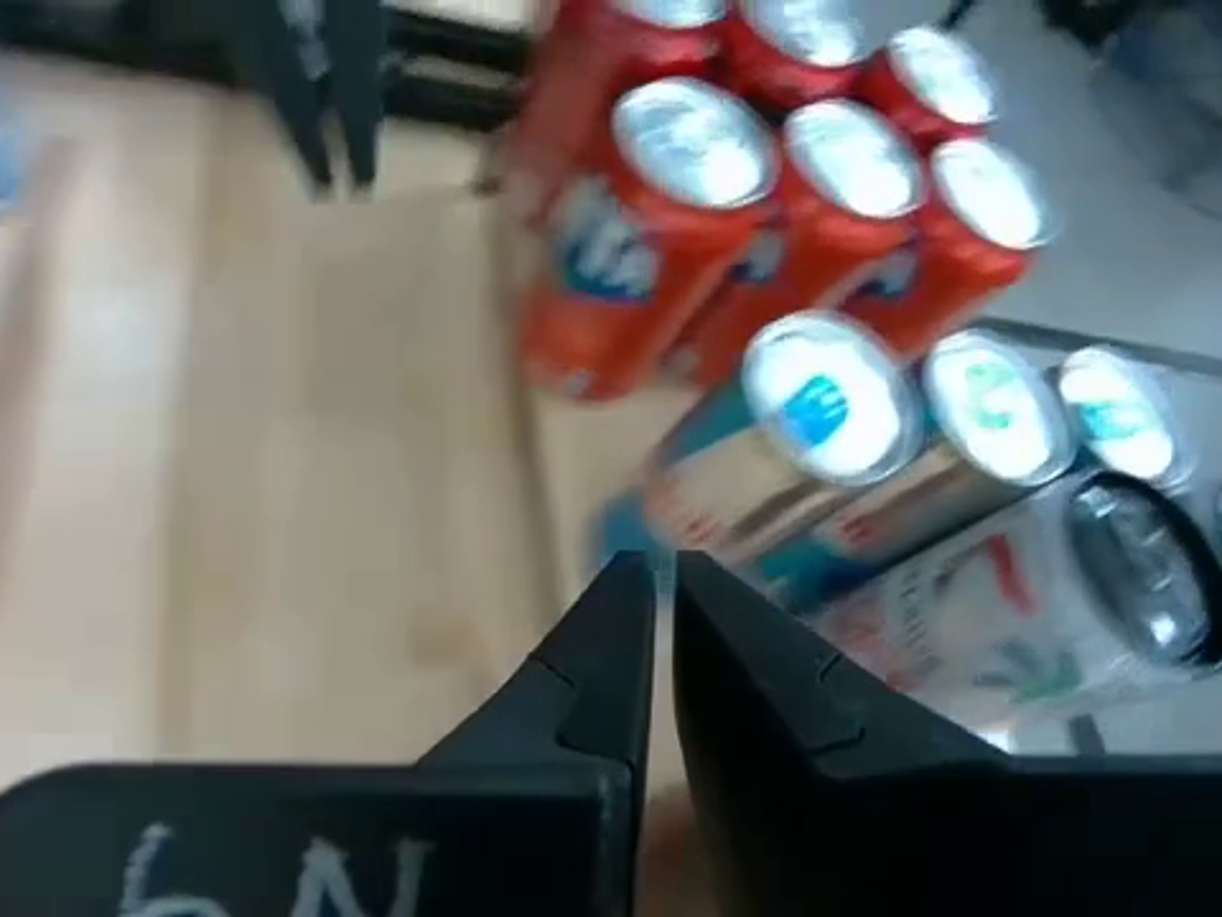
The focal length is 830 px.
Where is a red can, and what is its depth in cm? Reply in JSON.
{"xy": [925, 85], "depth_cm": 34.3}
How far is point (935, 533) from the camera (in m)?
0.260
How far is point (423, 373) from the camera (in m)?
0.391
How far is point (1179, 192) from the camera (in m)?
2.686
